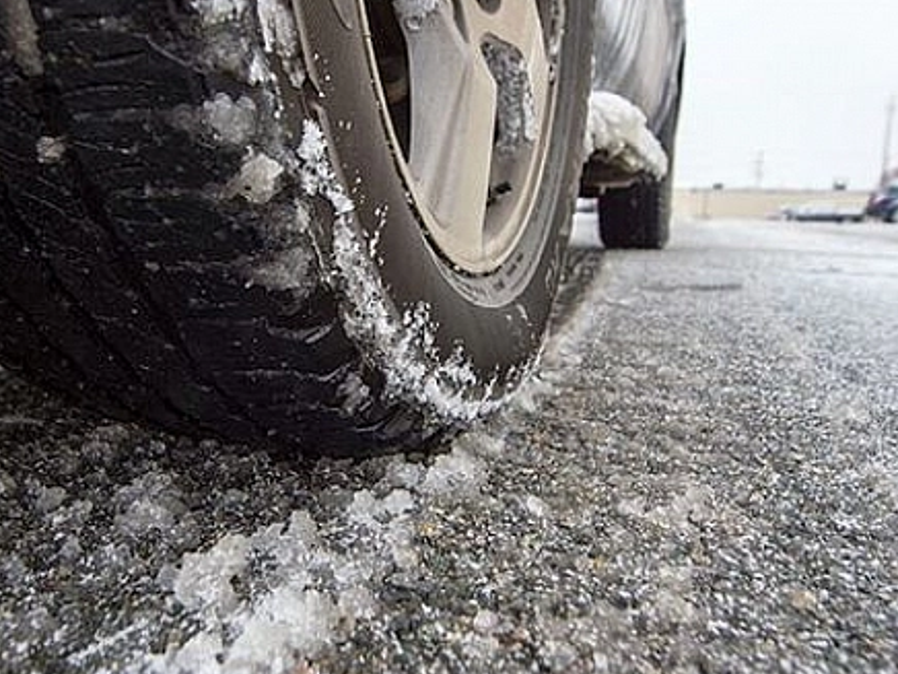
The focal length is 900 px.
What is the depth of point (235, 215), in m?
0.79
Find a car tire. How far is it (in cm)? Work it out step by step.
Location: (645, 196)
Opposite edges: (623, 248), (684, 60)
Size in the image = sqrt((684 - 623)**2 + (248 - 60)**2) = 198 px
Actual size ~ 62.0 cm
Depth = focal length * actual size / size in the image = 900 * 62.0 / 198 = 281.8 cm
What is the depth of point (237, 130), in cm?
77.1
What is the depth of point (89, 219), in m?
0.79
